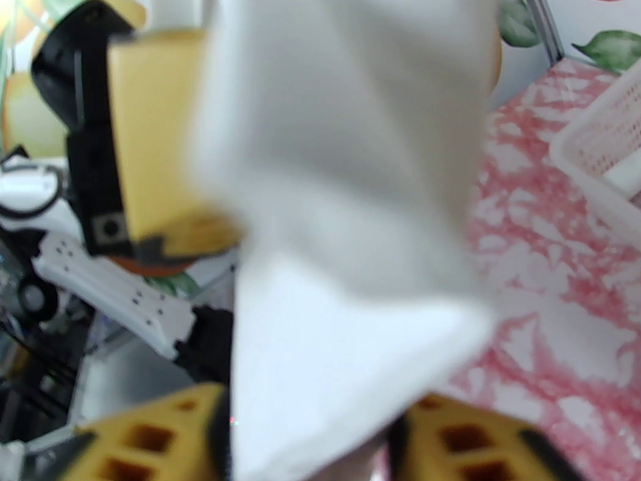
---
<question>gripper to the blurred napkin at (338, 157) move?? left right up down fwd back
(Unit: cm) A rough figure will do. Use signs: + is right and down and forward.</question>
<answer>[0, -7, -1]</answer>
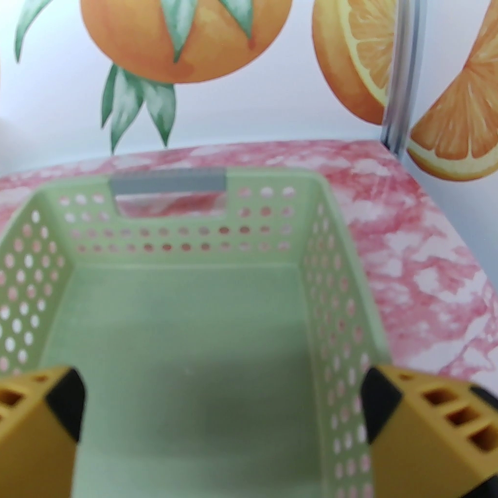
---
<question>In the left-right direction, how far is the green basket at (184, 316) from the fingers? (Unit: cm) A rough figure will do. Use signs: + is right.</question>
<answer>-3</answer>
